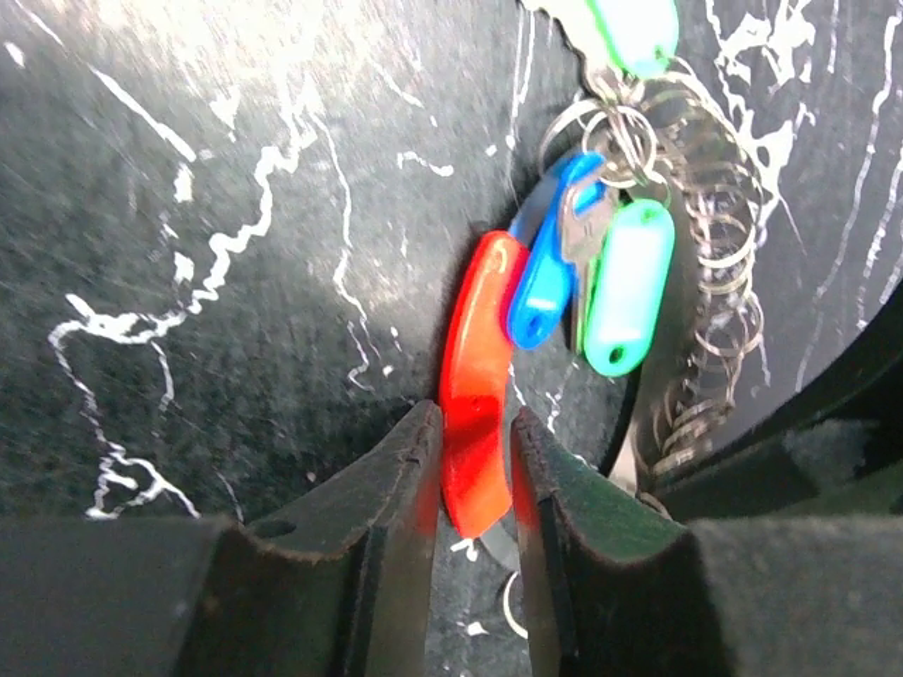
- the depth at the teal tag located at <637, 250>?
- 15.9 cm.
